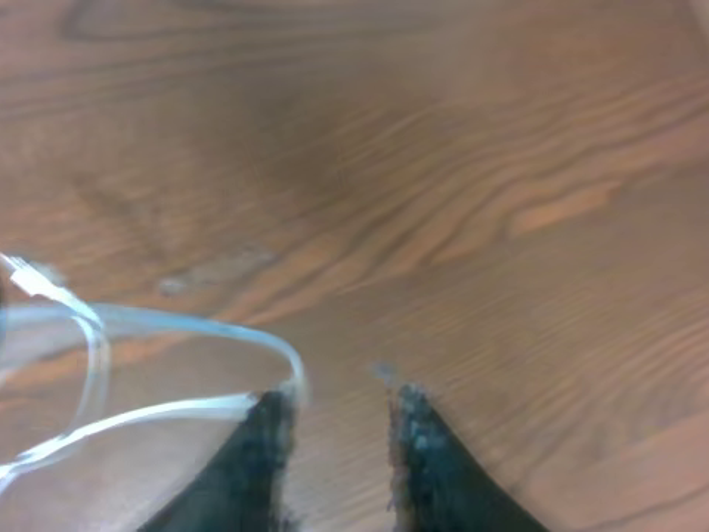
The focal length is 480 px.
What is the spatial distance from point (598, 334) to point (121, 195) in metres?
0.379

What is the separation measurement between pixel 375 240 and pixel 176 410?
186mm

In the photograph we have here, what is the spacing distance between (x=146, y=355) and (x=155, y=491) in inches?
3.47

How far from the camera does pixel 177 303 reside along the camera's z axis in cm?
33.1

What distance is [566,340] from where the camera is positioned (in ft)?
1.249

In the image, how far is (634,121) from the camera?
0.433 metres

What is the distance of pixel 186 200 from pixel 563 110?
32.5 cm

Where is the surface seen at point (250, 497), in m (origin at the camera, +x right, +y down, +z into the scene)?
(-0.017, 0.038, 0.077)

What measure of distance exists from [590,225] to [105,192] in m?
0.381

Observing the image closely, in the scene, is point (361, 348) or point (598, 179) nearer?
point (361, 348)

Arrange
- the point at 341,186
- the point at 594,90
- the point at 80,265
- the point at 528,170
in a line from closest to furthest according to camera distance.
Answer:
the point at 80,265 → the point at 341,186 → the point at 528,170 → the point at 594,90

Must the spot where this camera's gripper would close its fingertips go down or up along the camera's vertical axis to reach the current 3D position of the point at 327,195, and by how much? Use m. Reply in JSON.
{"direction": "up", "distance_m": 0.088}

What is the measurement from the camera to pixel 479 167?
395 mm

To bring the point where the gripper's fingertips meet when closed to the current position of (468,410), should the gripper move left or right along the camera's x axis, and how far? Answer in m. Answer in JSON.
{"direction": "right", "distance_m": 0.088}

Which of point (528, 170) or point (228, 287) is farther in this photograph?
point (528, 170)

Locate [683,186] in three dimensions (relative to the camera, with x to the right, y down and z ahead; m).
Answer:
(0.287, -0.069, 0.429)

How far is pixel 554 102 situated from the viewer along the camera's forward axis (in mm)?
421

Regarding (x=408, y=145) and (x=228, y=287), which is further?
(x=408, y=145)

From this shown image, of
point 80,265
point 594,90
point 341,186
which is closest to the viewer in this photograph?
point 80,265

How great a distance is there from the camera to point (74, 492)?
0.297m

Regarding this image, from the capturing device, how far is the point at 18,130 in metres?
0.331

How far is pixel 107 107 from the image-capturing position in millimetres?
347

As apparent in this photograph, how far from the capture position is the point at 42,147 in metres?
0.332

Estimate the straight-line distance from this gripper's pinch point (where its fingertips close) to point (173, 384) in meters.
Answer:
0.259

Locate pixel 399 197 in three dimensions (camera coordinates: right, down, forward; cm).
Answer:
(3.5, -5.4, 37.7)

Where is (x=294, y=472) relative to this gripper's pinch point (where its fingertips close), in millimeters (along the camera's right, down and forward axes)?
(-36, 106, 230)

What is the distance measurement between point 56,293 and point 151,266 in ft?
0.211
